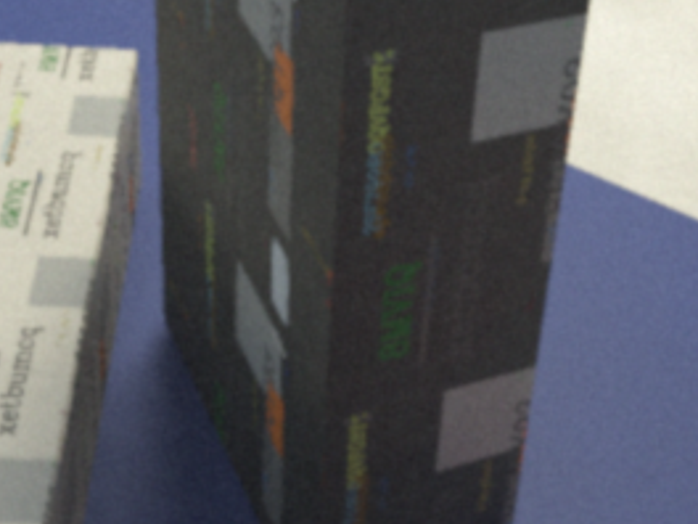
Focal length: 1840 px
The box at (368, 35) sits 25.8 cm from the camera.
The Euclidean distance from pixel (27, 30) to the box at (368, 35) measures 24.8 cm.
Between pixel (181, 303) and pixel (575, 86), the distance is 13.4 cm.
The estimated depth of pixel (9, 512) from the camera is 31.7 cm.
The distance from pixel (9, 512) to pixel (252, 104) is 7.9 cm.
The z-distance from the camera to pixel (252, 104) is 30.7 cm.
From where the picture was taken, pixel (27, 30) is about 48.9 cm away.
Pixel (575, 86) has a depth from the camera of 27.9 cm.
